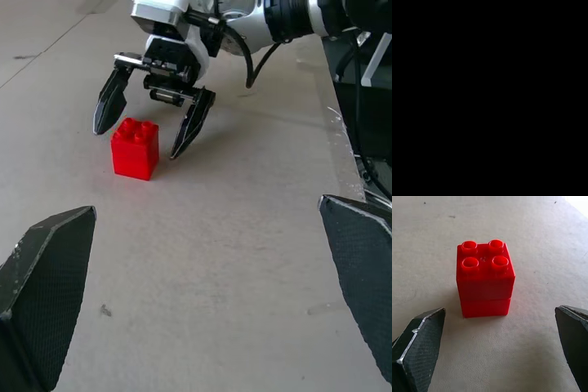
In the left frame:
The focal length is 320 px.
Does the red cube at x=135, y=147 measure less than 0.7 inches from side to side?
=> No
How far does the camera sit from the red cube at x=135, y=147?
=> 10.2 inches
